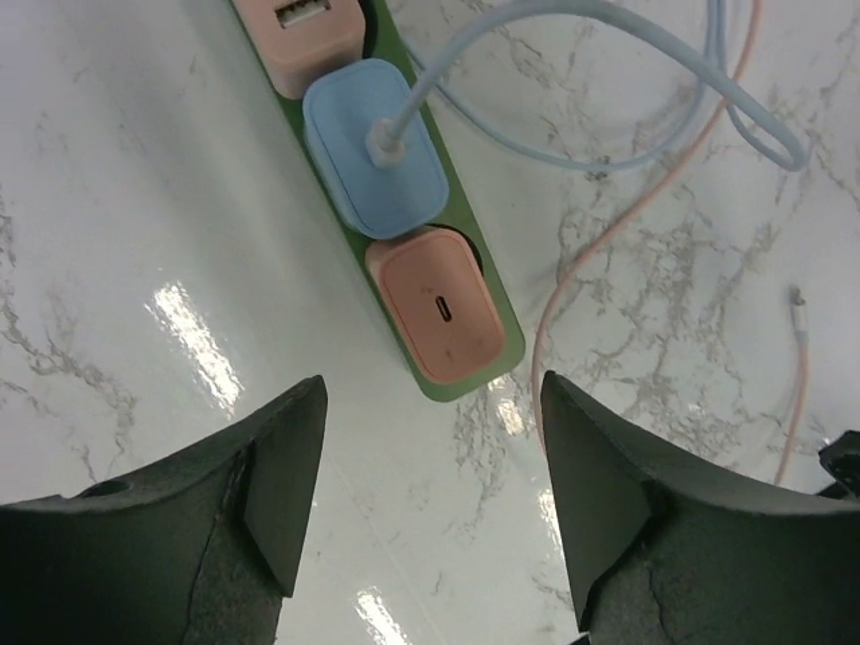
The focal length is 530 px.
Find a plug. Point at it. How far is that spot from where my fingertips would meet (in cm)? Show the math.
Where the fingertips would meet: pixel (431, 390), depth ≈ 14.9 cm
Plug: pixel (305, 39), depth ≈ 12.2 cm
Ahead = object depth − fingertip depth = 12.2 − 14.9 = -2.7 cm
Right of the fingertips ≈ -2.9 cm
Down from the fingertips ≈ -8.5 cm
Straight-line distance = √(ahead² + right² + down²) = √((-2.7)² + (-2.9)² + (-8.5)²) = 9.4 cm
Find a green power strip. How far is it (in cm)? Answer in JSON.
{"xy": [458, 215], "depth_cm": 19.1}
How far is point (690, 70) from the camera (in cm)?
22.5
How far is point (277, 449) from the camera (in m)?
0.10
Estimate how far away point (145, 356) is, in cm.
20.2
